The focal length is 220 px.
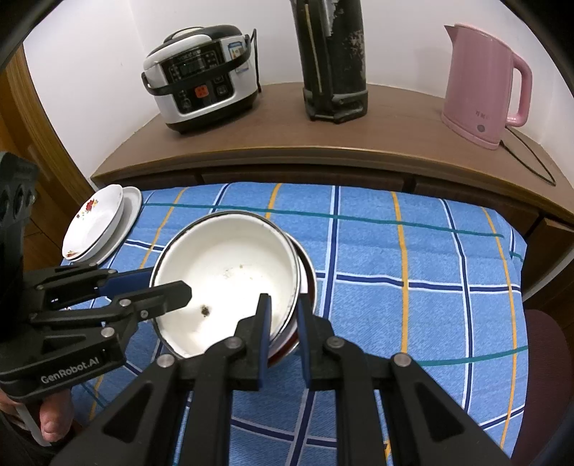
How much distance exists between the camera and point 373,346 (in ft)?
0.522

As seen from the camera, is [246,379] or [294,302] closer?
[246,379]

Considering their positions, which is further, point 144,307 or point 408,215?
point 408,215

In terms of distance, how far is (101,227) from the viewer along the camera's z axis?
0.316m

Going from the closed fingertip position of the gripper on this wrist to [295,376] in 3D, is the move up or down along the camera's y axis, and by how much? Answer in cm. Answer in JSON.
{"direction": "down", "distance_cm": 7.1}

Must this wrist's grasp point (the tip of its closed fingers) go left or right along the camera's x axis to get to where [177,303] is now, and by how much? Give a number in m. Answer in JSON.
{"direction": "left", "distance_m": 0.065}

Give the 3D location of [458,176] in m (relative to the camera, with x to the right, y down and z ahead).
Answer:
(0.245, -0.095, 0.217)

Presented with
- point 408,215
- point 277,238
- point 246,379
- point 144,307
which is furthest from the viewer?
point 408,215

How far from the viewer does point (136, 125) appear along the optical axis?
50.7 centimetres

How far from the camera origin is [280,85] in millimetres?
477

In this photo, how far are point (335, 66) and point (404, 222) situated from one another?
22.8cm

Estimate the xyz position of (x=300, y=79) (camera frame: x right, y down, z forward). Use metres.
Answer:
(0.059, -0.451, 0.475)

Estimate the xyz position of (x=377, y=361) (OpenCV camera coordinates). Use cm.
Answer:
(3.7, 4.4, 6.9)

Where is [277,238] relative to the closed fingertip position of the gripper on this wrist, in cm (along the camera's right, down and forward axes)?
(-0.2, -4.1, 0.5)

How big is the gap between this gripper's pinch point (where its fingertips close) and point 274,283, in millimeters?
27

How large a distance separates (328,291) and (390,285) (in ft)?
0.198

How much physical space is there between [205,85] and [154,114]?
45.1 centimetres

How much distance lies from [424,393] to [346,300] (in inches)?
5.49

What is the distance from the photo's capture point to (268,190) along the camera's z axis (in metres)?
0.284

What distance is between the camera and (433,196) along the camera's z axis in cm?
25.8

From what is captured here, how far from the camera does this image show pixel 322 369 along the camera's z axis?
0.223 ft

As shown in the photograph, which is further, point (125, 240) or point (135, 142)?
point (135, 142)

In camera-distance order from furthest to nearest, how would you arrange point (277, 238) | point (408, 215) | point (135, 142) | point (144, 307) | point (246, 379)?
point (135, 142), point (408, 215), point (277, 238), point (144, 307), point (246, 379)

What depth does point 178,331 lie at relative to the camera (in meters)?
0.132

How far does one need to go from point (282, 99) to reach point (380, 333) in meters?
0.451

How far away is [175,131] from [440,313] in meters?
0.541

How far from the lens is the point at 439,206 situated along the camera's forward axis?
22.6cm
